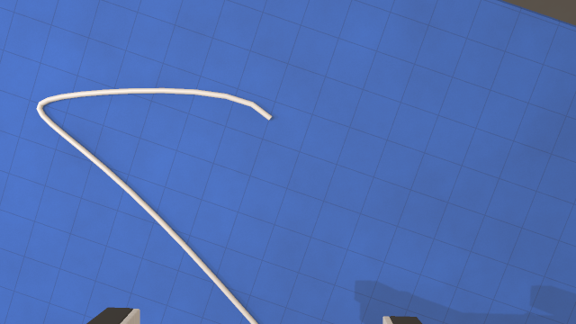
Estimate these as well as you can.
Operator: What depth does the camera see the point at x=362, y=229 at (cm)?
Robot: 28.3
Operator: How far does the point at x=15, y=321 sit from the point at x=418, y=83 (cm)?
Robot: 33.1
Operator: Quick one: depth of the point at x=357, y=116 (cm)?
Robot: 27.8
